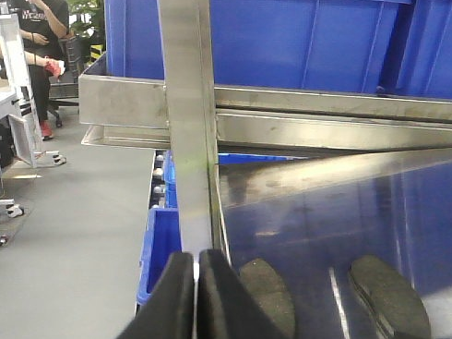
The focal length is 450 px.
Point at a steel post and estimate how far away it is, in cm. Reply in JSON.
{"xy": [185, 104], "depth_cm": 61.5}
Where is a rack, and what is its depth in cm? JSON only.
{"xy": [327, 114], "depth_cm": 66.7}
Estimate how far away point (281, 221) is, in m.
0.485
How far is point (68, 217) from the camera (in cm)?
211.6
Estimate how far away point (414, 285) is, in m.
0.372
